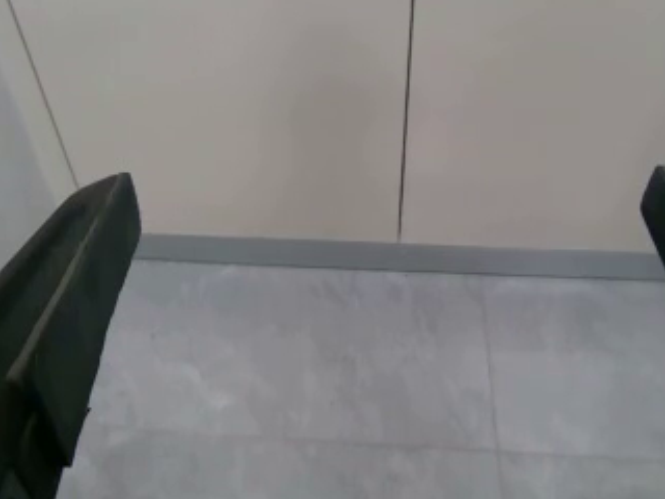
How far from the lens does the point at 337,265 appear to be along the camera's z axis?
104.1 cm

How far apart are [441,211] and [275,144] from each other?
0.232m

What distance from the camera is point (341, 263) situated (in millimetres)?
1037

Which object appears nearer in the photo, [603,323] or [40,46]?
[40,46]

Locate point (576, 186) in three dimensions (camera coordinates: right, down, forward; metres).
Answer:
(0.302, -0.078, 0.828)

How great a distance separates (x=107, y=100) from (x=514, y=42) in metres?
0.461

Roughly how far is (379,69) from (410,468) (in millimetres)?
467

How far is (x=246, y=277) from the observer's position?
1.044 m

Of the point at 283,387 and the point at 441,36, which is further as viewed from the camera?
the point at 283,387

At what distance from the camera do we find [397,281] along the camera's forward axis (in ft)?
3.369

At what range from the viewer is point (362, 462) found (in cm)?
82.6

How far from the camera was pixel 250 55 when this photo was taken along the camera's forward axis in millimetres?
730

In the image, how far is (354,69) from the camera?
28.87 inches

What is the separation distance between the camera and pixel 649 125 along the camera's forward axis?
755mm

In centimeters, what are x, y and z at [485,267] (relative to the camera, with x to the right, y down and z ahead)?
(23.0, 2.7, 101.8)

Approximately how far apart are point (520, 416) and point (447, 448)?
104 mm

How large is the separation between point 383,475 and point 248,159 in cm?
41.4

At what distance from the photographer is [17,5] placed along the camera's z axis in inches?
27.79

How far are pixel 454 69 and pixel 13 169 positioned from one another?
0.520 meters

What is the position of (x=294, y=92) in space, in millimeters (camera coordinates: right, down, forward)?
(-43, -177, 761)
